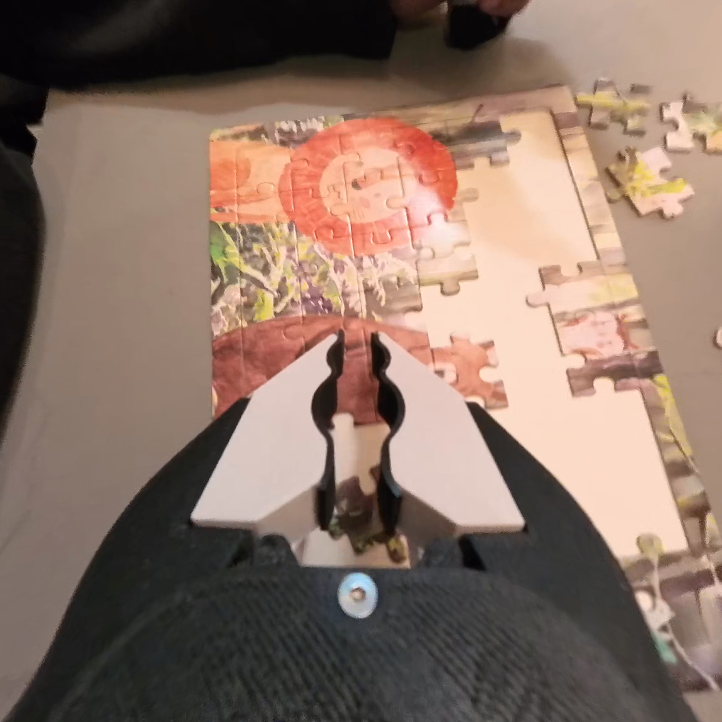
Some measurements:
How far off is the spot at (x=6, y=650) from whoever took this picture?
~14.2cm.
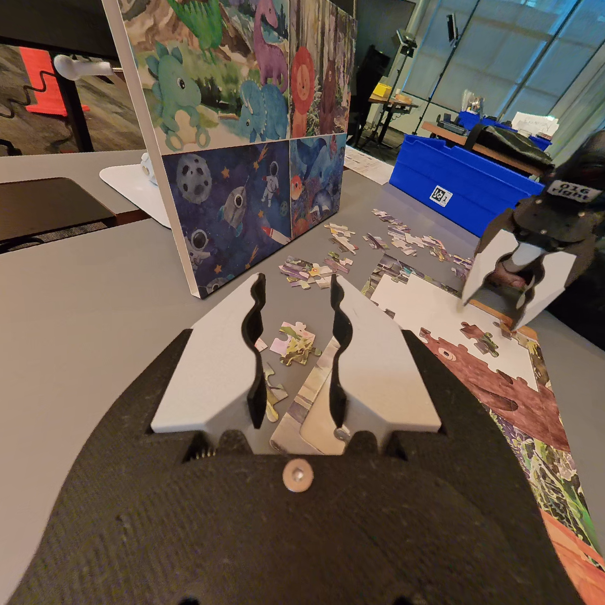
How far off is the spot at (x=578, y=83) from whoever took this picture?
~417.1cm.
